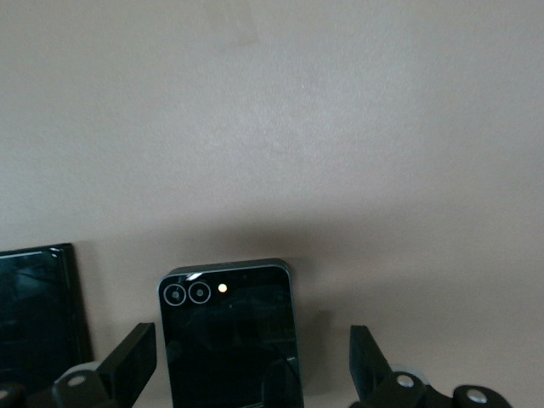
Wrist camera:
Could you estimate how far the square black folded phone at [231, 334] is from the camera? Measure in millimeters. Around 170 mm
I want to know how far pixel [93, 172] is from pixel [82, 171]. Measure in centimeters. Around 0.7 cm
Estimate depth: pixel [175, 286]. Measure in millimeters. Around 169 mm
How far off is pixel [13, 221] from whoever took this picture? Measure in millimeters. Around 188 mm
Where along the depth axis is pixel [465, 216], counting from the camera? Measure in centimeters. Around 18.5 cm
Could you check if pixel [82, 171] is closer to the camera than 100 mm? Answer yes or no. No
